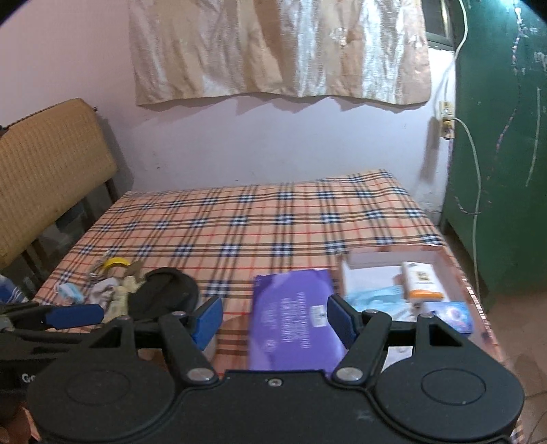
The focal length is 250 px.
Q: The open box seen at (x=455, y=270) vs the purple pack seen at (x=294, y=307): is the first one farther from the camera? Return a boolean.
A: true
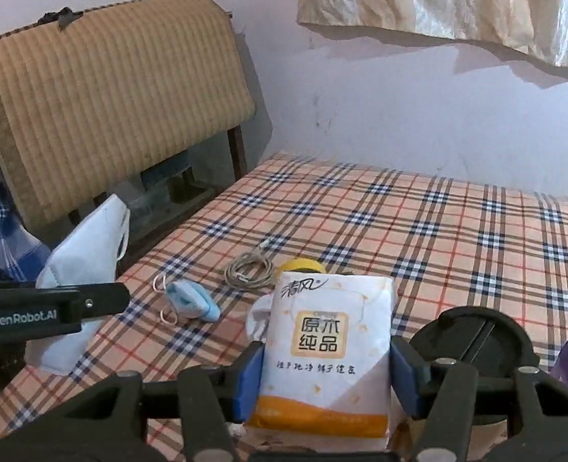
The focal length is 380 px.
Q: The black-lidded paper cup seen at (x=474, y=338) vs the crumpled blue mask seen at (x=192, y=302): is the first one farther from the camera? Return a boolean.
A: false
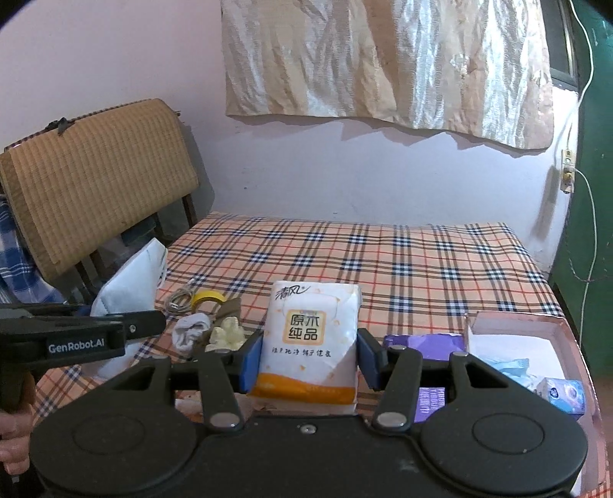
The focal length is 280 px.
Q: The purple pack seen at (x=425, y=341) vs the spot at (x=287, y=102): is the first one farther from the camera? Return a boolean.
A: false
